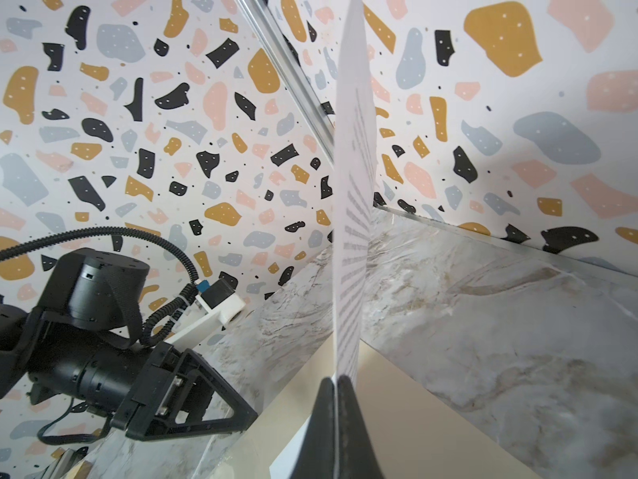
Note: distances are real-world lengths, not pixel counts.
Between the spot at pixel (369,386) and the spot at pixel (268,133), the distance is 441 millimetres.
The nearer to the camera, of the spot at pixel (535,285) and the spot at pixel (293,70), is the spot at pixel (535,285).
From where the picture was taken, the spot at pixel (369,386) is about 253 millimetres away.
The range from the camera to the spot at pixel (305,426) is 263 millimetres.
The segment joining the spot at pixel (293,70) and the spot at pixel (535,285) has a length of 473 millimetres.
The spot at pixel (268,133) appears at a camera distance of 520 millimetres.
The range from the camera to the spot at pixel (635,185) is 171 millimetres.
